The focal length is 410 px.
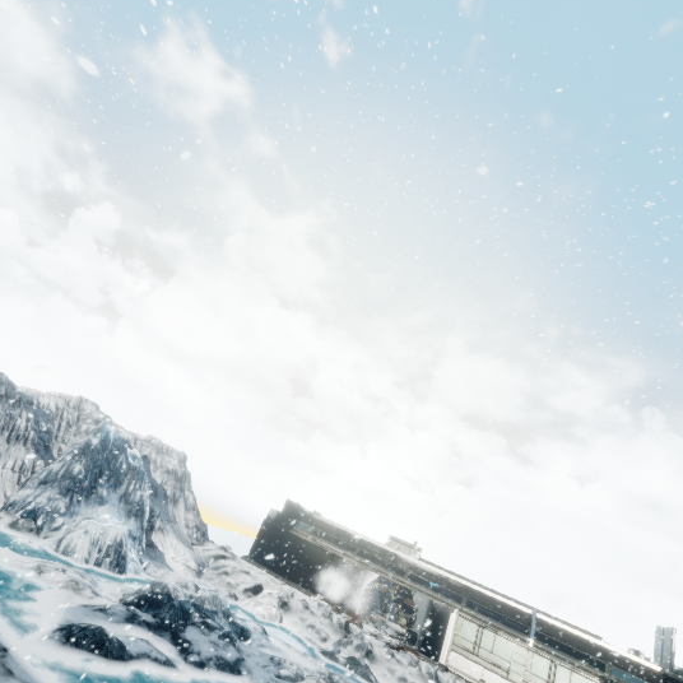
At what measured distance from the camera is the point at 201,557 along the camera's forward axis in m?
24.5

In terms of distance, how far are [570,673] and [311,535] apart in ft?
53.1

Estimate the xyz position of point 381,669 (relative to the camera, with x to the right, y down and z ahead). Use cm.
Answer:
(187, 1579, 1919)

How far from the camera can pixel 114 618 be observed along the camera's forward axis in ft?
39.1

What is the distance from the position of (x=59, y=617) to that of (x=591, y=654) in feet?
85.7

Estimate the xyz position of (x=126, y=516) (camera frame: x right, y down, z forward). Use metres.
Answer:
(-11.37, 9.38, 20.85)

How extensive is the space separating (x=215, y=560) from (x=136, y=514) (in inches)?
240

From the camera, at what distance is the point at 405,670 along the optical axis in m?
19.5

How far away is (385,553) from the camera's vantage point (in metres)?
28.5

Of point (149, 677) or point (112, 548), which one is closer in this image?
point (149, 677)

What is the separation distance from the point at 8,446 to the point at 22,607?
12.0 m

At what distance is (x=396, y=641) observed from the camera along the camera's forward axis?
22.8 meters

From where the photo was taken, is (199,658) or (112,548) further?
(112,548)

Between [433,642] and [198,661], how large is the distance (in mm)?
16792

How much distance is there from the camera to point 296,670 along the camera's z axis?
1421cm

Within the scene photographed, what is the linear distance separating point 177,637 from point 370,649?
1153cm

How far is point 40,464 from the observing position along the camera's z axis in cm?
2036

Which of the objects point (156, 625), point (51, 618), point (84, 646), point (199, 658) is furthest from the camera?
point (156, 625)

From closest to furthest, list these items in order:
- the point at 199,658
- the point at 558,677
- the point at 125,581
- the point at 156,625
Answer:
the point at 199,658 < the point at 156,625 < the point at 125,581 < the point at 558,677

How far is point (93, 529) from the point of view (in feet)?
55.3

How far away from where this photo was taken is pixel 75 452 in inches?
833

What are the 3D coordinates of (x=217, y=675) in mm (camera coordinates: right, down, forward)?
(-3702, 9981, 11709)

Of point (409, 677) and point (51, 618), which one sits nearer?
point (51, 618)
